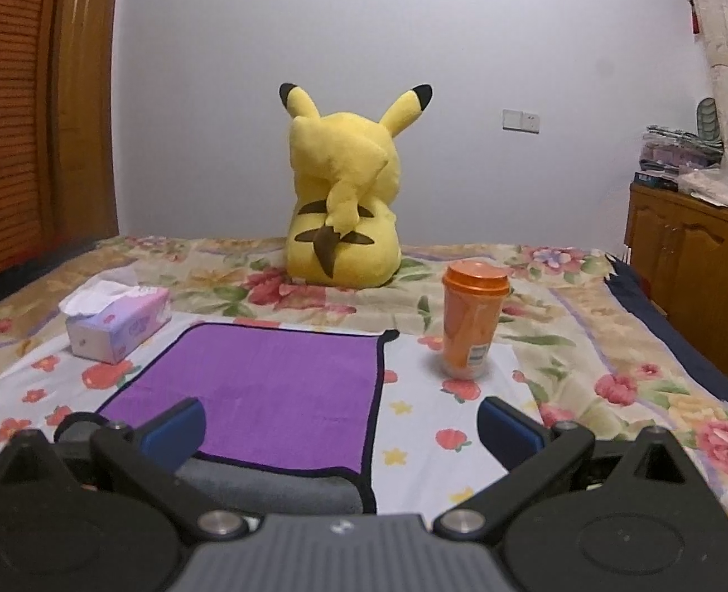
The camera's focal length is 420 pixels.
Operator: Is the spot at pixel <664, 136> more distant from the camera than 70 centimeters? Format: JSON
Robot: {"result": true}
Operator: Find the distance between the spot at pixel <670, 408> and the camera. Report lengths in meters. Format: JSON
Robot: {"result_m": 0.434}
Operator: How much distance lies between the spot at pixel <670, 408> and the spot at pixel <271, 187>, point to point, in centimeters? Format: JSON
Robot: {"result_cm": 167.5}
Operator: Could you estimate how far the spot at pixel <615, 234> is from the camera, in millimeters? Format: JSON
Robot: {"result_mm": 1673}
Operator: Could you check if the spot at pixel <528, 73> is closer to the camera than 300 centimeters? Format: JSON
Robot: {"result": true}
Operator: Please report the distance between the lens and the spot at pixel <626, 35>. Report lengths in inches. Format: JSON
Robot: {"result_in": 52.2}
